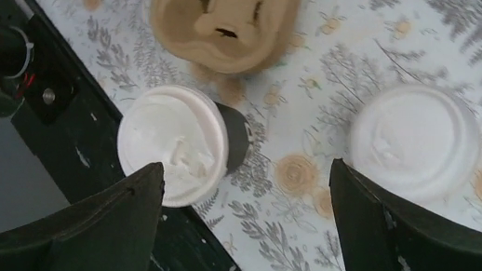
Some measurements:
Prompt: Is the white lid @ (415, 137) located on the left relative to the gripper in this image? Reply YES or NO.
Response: NO

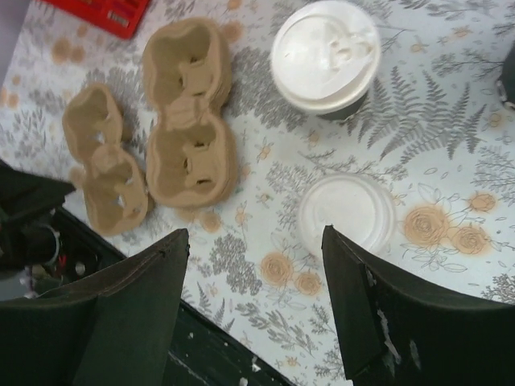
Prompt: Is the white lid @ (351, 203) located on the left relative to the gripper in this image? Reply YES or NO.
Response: NO

